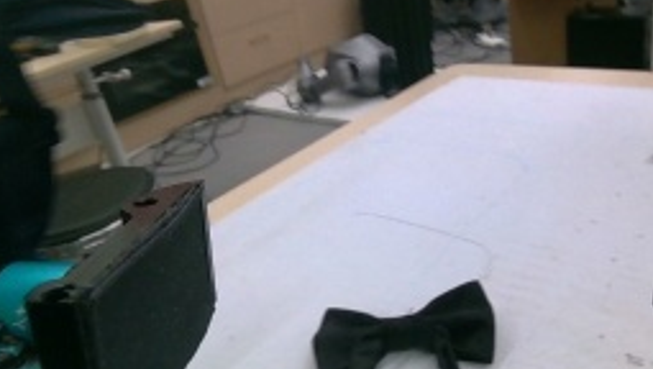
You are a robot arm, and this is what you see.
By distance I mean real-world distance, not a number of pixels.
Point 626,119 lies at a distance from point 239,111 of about 260.8 cm.
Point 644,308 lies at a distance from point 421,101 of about 40.9 cm.
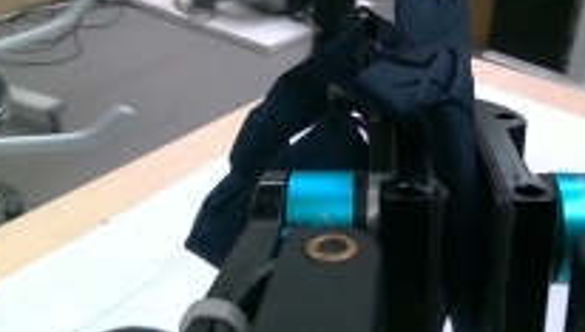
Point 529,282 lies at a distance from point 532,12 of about 224.7 cm.
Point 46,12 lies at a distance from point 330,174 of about 285.6 cm.
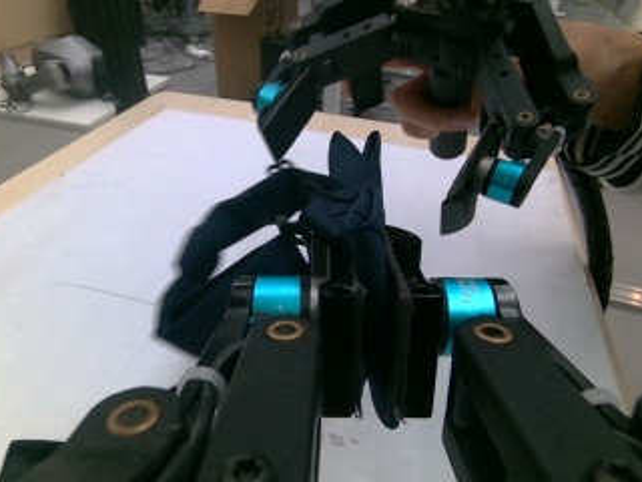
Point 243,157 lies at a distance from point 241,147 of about 2.4 cm.
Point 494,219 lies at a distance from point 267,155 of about 25.5 cm.
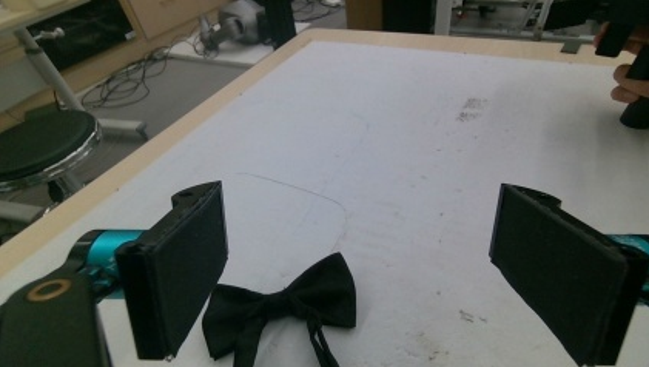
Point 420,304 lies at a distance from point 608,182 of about 19.4 cm.
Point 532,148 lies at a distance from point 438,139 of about 8.5 cm.
